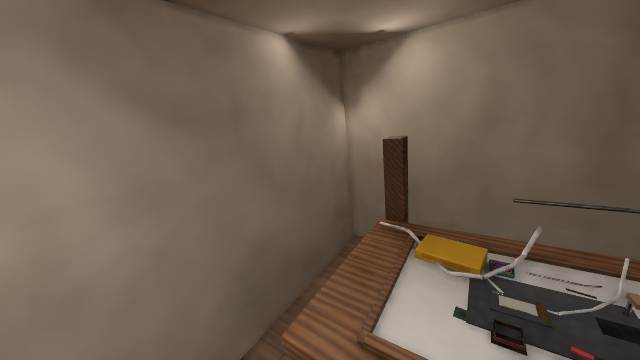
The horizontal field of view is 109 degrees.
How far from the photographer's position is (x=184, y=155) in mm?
1267

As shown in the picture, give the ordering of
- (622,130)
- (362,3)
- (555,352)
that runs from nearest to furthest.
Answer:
(555,352) → (362,3) → (622,130)

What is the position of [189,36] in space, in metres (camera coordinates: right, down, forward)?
(-0.705, -0.775, 1.250)

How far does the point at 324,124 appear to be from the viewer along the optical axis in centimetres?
237.5

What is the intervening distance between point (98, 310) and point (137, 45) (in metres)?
1.199

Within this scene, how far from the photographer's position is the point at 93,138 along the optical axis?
0.965 metres

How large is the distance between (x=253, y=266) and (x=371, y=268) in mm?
892

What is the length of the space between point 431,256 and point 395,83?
1734 mm

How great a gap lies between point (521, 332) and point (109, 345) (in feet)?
5.624

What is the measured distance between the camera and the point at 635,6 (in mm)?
1426

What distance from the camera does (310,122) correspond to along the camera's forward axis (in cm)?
217.9

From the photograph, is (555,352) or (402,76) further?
(402,76)

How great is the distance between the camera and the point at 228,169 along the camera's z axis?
1.495m

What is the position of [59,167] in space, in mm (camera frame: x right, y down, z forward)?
(-1004, -48, 892)

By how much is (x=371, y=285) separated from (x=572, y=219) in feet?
6.277

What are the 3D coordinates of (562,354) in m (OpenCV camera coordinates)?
(0.811, 0.584, 0.774)

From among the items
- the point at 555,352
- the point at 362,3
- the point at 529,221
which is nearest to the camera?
the point at 555,352

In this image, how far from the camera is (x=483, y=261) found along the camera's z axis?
3.866 ft

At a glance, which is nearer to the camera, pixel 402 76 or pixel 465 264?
pixel 465 264

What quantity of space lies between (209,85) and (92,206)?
0.829 meters

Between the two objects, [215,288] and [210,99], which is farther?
[215,288]

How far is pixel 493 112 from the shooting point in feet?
6.404

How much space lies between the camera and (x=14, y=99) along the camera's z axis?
2.613 feet
